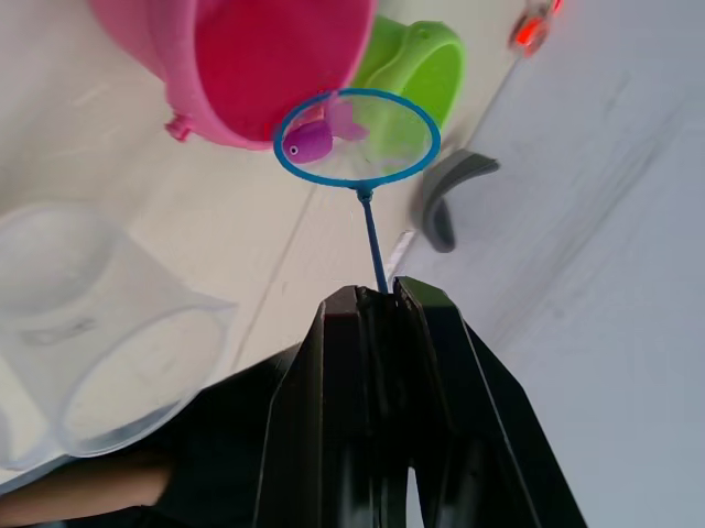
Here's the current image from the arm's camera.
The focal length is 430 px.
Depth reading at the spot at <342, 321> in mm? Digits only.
71

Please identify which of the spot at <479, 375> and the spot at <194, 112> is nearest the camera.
spot at <479, 375>

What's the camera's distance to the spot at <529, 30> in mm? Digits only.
535

